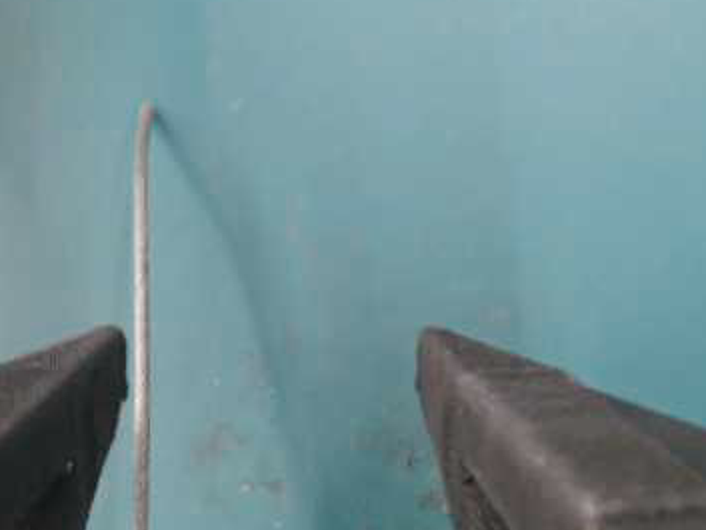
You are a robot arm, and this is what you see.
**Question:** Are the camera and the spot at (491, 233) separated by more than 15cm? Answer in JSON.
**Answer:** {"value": true}

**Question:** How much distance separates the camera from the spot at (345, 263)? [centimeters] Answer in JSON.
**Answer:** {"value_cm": 21.3}

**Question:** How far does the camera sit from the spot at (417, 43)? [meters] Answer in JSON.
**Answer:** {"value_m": 0.225}

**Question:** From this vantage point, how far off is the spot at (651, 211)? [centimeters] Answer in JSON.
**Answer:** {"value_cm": 21.7}

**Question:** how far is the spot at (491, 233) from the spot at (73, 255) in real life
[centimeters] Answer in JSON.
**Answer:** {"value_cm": 6.9}

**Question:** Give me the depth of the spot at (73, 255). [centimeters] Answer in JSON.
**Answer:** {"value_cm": 21.2}

